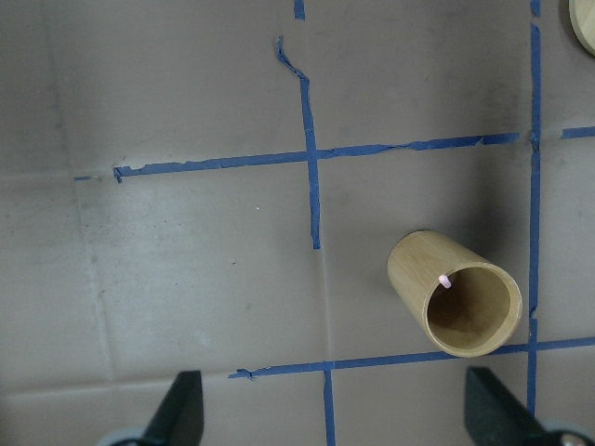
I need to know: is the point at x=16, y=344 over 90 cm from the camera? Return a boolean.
False
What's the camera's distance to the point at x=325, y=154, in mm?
449
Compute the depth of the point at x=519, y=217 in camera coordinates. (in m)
0.466
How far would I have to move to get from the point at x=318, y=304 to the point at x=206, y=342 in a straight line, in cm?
13.3
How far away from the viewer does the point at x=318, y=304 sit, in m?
0.478
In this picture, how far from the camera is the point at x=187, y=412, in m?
0.126
